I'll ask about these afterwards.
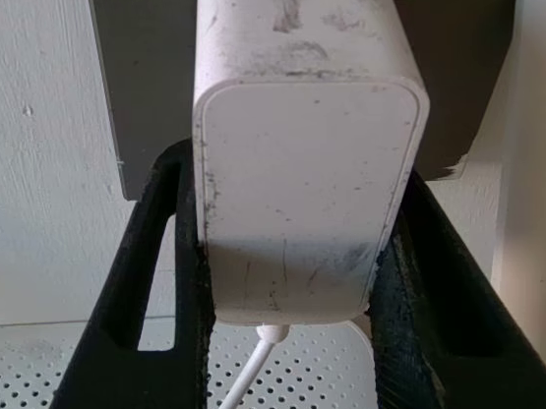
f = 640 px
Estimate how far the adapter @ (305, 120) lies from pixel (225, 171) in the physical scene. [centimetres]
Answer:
1.4 cm
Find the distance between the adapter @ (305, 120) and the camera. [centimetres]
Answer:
8.5 cm
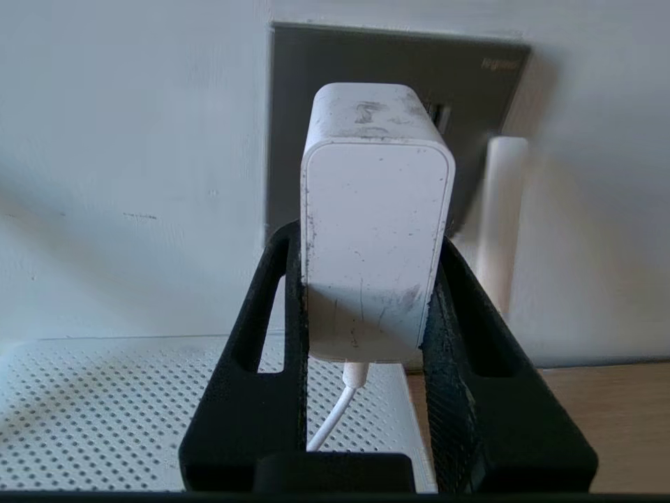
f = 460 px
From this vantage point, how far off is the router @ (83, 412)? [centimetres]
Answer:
21.3 cm
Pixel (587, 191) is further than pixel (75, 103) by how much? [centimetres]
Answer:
6.5 cm
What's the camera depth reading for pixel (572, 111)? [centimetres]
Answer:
19.5 cm
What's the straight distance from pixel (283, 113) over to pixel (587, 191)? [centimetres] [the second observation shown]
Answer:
15.7 cm
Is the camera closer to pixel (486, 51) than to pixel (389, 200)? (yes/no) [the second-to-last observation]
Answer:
no
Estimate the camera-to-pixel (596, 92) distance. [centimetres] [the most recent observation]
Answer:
19.0 cm
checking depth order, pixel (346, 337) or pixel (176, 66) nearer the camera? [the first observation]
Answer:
pixel (176, 66)
